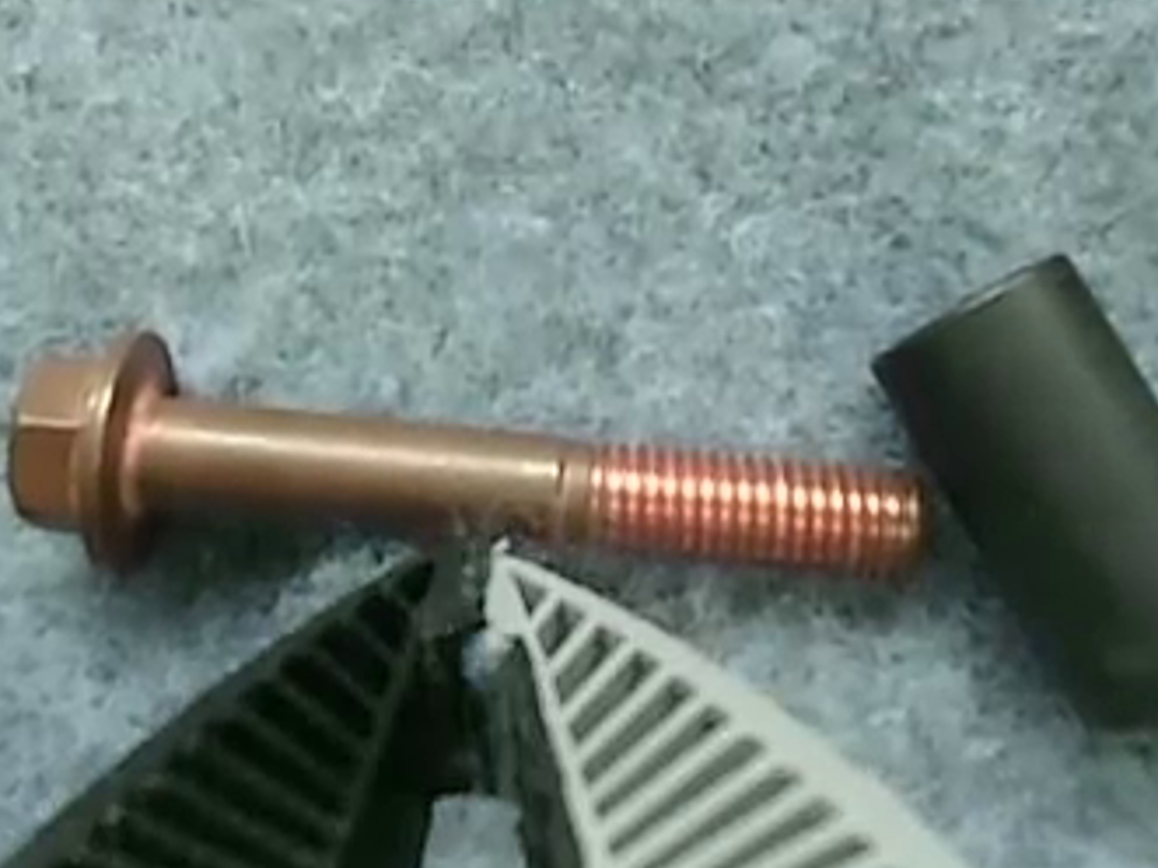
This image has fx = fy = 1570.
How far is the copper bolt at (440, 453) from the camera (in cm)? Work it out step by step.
Actual span ≈ 6.4 cm
Edge pixels: (12, 445), (796, 460)
Span in pixels = √((796 − 12)² + (460 − 445)²) = 784 px
Depth = focal length × actual span ÷ span in pixels = 1570 × 6.4 ÷ 784 = 12.8 cm
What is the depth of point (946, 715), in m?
0.133
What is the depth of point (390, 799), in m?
0.107
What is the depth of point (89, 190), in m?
0.145
